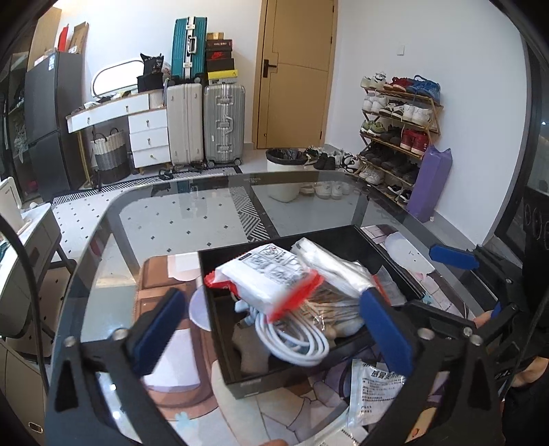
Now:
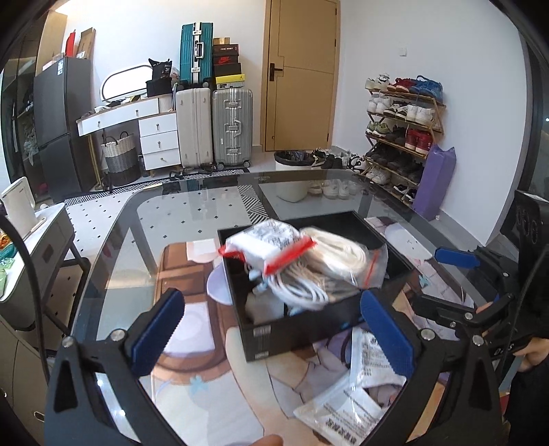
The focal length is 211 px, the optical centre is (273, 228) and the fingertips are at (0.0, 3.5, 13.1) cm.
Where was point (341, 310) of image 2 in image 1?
[341, 351]
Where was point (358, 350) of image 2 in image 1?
[358, 386]
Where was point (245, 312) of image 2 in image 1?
[232, 344]
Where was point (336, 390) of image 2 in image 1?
[334, 428]
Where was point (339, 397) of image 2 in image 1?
[337, 436]
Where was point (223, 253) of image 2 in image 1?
[211, 283]
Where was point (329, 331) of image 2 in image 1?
[327, 366]
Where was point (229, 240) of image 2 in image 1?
[219, 269]
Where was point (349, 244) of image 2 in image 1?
[351, 265]
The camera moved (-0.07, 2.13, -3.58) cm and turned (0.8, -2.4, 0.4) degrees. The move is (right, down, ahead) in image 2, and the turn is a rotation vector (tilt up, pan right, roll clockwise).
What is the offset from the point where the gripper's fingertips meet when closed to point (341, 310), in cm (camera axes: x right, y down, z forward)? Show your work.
Match in image 1: (341, 351)
Lens distortion: too large to triangulate
Estimated depth ≈ 15.9 cm
Right of the camera ≈ 5.6 cm
Down from the camera ≈ 6.9 cm
Offset = (right, down, depth) - fingertips = (5.6, 6.9, 15.9) - (0.0, 3.5, 13.1) = (5.6, 3.4, 2.8) cm
Between the fingers? no
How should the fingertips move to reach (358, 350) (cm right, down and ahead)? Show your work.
Match in image 1: (358, 386)
Lens distortion: too large to triangulate
Estimated depth ≈ 16.2 cm
Right of the camera ≈ 8.0 cm
Down from the camera ≈ 11.5 cm
Offset = (right, down, depth) - fingertips = (8.0, 11.5, 16.2) - (0.0, 3.5, 13.1) = (8.0, 8.0, 3.1) cm
Between the fingers? no
